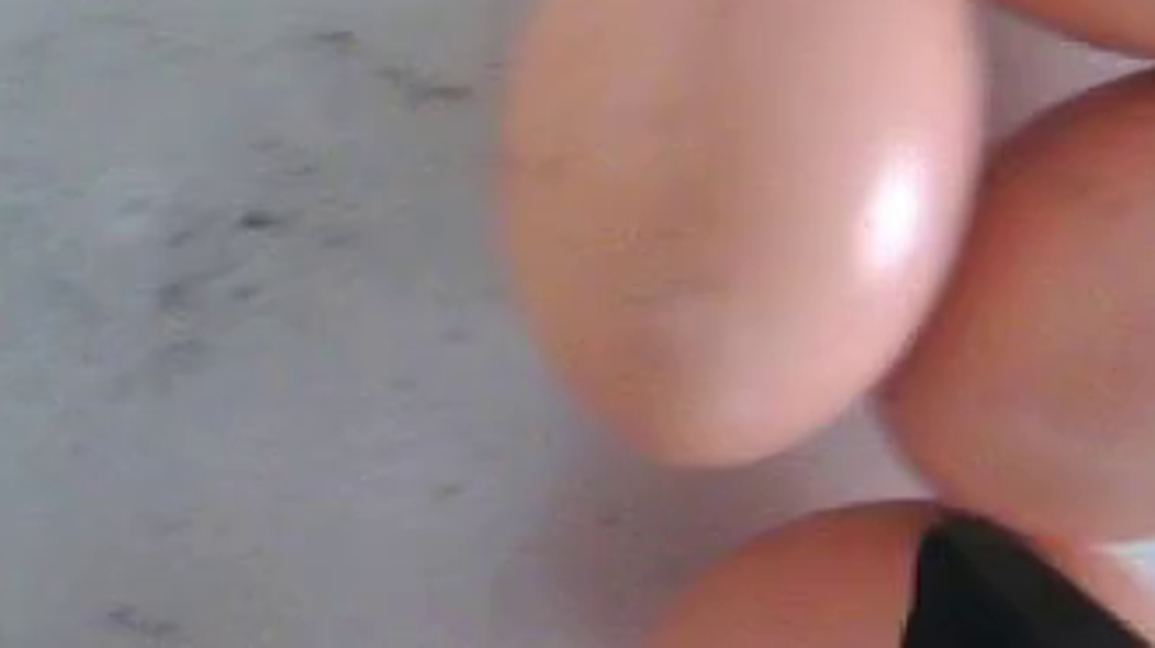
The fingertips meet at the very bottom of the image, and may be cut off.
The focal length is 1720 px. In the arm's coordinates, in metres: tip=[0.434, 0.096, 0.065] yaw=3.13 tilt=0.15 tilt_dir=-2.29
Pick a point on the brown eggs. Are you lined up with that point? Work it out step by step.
Brown eggs: pixel (743, 138)
Going straight down, the gripper lands at: (396, 342)
Gap right in the picture ≈ 0.024 m
Gap up in the picture ≈ 0.031 m
Picture right, in the arm's axes = (cos(yaw), sin(yaw)) = (cos(3.13), sin(3.13)) = (-1.000, 0.012)
Picture up, in the arm's axes = (-sin(yaw), cos(yaw)) = (-0.012, -1.000)
Move = gap right × picture right + gap up × picture up = 0.024 × (-1.000, 0.012) + 0.031 × (-0.012, -1.000) = (-0.024, -0.031) m
Target = tip + move = (0.434, 0.096) + (-0.024, -0.031) = (0.410, 0.065) m
Distance to move = √((-0.024)² + (-0.031)²) = 0.039 m
Lined up (within 0.02 m)? 0.039 ≥ 0.02, so no
